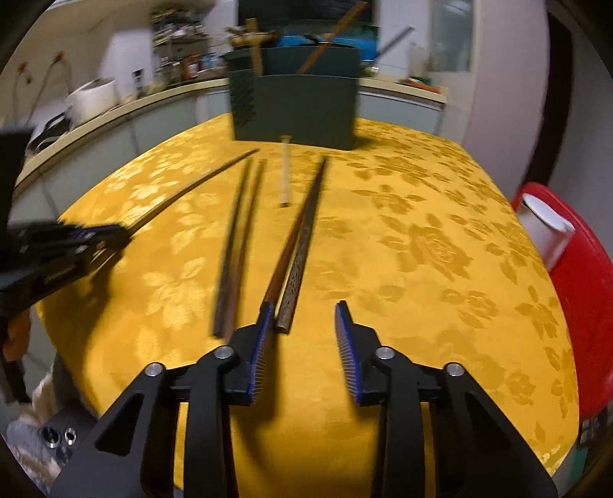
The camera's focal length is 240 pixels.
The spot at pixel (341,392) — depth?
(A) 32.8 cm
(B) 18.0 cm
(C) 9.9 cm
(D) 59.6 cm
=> C
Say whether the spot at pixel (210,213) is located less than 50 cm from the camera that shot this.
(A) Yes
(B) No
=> A
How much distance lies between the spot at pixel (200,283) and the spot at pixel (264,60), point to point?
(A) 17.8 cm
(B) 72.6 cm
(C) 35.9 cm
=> C
